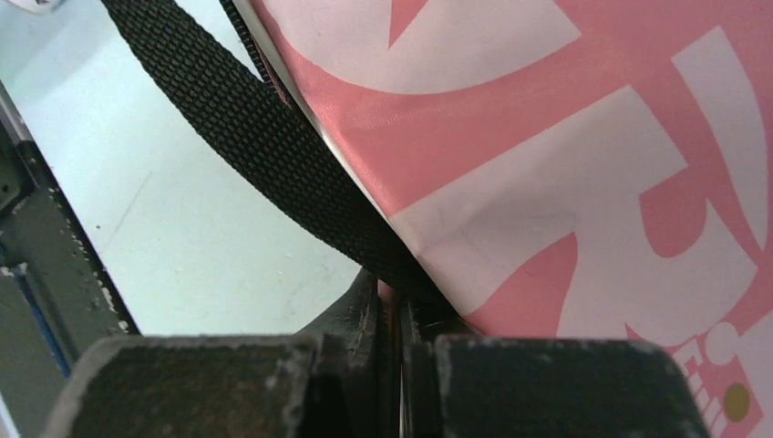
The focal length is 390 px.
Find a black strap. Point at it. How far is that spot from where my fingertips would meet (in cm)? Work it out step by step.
Where the fingertips would meet: at (387, 266), depth ≈ 14.9 cm
Black strap: at (256, 131), depth ≈ 8.4 cm
Forward = object depth - fingertip depth = 8.4 - 14.9 = -6.5 cm
Right of the fingertips ≈ -2.8 cm
Down from the fingertips ≈ -3.7 cm
Distance = √(forward² + right² + down²) = √((-6.5)² + (-2.8)² + (-3.7)²) = 8.0 cm
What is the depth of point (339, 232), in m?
0.09
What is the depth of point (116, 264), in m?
0.29
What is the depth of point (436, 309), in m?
0.09
